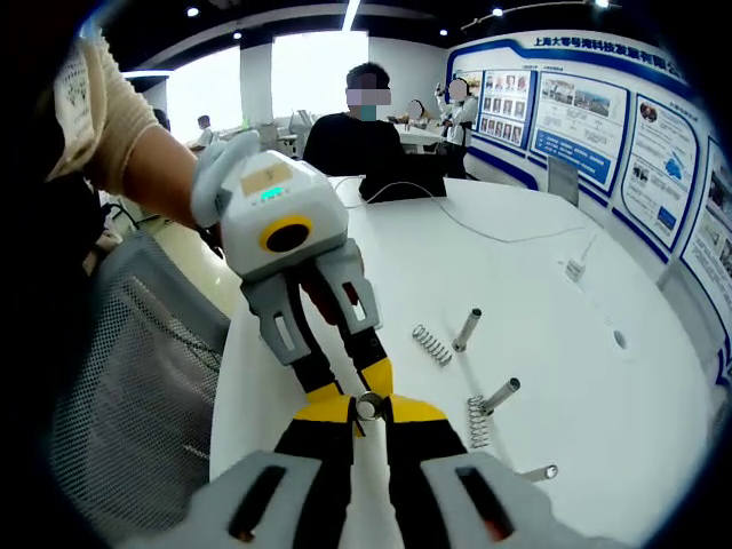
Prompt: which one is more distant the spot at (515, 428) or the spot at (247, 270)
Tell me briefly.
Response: The spot at (515, 428) is further away.

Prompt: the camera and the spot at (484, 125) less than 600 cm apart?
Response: yes

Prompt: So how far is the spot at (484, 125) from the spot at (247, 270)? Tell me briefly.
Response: It's about 382.0 cm.

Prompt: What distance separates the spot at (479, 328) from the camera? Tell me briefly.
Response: The spot at (479, 328) sits about 27.0 cm away.

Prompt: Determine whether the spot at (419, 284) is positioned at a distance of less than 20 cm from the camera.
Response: no

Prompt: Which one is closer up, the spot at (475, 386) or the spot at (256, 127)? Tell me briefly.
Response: Going with the spot at (475, 386).

